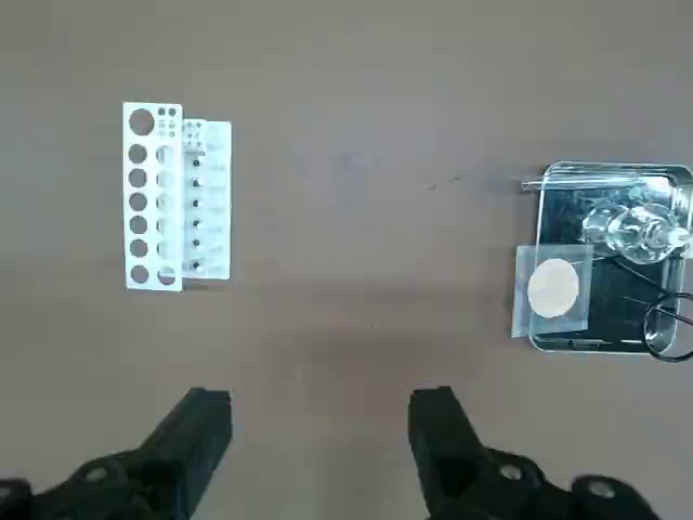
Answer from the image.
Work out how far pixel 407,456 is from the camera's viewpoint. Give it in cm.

63.5 centimeters.

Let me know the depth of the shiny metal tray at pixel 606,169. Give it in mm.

563 millimeters.

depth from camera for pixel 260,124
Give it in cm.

57.5 centimeters.

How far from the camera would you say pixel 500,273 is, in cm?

59.4 centimeters.

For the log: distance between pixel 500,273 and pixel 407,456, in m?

0.309 meters.

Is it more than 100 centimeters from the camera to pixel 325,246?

No.

